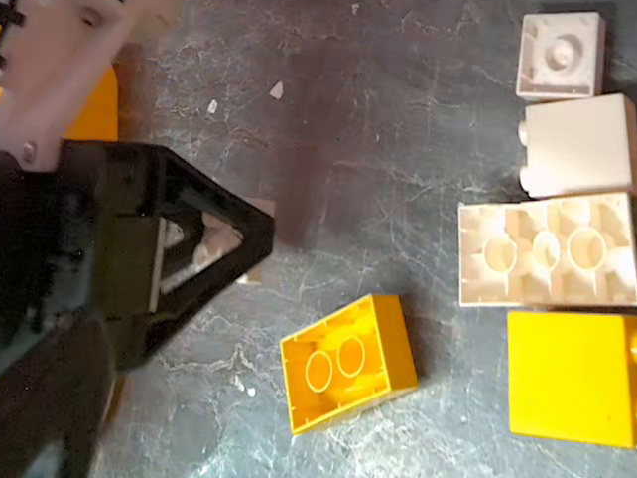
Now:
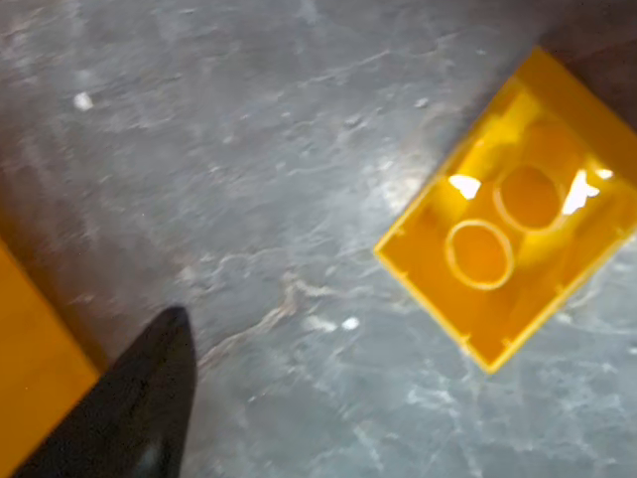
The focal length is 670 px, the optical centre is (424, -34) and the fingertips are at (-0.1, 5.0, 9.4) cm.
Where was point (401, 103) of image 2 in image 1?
[334, 287]
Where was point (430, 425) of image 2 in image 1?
[254, 477]
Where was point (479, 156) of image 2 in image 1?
[339, 326]
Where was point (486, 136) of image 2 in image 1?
[349, 316]
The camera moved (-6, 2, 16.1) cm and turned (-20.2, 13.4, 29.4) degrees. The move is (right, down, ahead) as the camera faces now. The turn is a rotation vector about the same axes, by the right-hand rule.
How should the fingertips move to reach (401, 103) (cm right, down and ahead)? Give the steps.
In image 1: (334, 287)
Lens distortion: small, but non-square pixels can throw off triangulation
Depth: about 15.3 cm
Right of the camera: about -0.5 cm
Down from the camera: about 2.9 cm
From the fingertips = (right, down, depth) - fingertips = (-0.5, 2.9, 15.3) - (-0.1, 5.0, 9.4) = (-0.4, -2.1, 5.9) cm
Between the fingers? no
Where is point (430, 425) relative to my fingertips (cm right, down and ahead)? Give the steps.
In image 1: (254, 477)
Lens distortion: small
With the camera's turn undone = (254, 477) rotated by (20.2, -13.4, -29.4) degrees = (318, 241)
Shift in y = 241 - 425 = -184 px
Pixels from centre = 241 - (-34) = 275 px
Depth = (focal length * move down - pixels from centre * move ahead) / shift = (670 * 2 - 275 * 16.1) / (-184) = (1340 - 4427.5) / (-184) = -3087.5 / (-184) = 16.8 cm
Right of the camera: about 0.1 cm
Down from the camera: about 10.8 cm
From the fingertips = (right, down, depth) - fingertips = (0.1, 10.8, 16.8) - (-0.1, 5.0, 9.4) = (0.2, 5.8, 7.4) cm
Between the fingers? no
